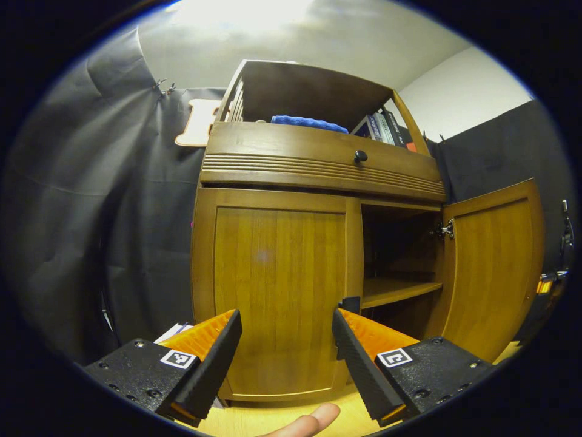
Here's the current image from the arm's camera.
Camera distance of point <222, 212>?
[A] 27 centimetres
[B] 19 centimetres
[A]
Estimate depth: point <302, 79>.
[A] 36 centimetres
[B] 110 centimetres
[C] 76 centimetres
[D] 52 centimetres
[D]
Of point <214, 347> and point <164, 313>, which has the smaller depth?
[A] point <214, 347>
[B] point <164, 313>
[A]
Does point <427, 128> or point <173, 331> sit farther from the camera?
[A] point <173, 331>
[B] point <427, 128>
[B]
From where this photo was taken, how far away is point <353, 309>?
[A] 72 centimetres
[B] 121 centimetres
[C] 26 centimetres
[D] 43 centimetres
[C]
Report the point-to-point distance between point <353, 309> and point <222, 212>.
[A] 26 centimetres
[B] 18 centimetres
[A]
